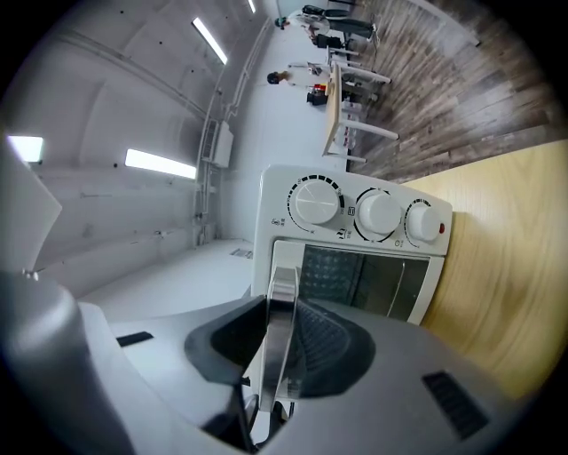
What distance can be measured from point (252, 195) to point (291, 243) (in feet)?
10.252

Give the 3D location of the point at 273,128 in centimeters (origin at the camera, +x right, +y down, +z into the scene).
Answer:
(-24.2, -238.3, 268.0)

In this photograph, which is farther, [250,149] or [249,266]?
[250,149]

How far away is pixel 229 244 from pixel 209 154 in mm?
2003

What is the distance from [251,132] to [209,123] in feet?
3.281

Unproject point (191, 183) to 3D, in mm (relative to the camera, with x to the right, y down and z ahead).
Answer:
(-1859, -936, 2281)

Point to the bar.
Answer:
[280, 329]

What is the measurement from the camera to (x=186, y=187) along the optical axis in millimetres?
2201

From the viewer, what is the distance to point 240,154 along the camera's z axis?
2.883 m

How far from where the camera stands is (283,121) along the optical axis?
8.595 ft

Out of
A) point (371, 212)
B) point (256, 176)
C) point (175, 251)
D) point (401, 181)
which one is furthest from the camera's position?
point (256, 176)

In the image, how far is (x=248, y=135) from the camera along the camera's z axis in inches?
109.16

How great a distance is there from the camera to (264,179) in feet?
0.404

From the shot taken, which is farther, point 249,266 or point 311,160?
point 311,160

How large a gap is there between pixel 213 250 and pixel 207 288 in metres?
1.271

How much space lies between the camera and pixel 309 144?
266.6 cm

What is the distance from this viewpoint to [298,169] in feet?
0.391

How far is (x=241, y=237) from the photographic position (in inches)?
129.11
